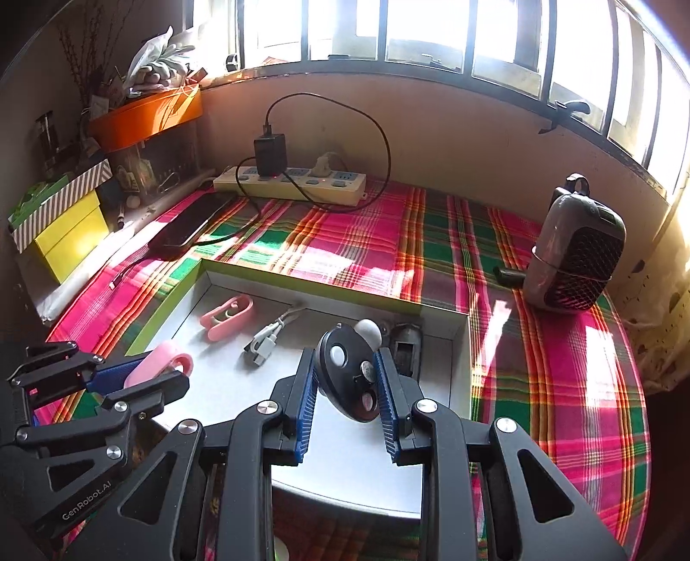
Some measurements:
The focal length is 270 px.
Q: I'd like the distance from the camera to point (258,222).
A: 0.340 m.
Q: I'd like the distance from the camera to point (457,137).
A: 0.354 m.
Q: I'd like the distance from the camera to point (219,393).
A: 0.173 m.
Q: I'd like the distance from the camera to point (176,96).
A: 0.314 m.
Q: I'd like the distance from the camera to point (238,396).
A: 0.172 m.
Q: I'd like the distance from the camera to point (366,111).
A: 0.373 m.
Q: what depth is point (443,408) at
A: 0.076 m.
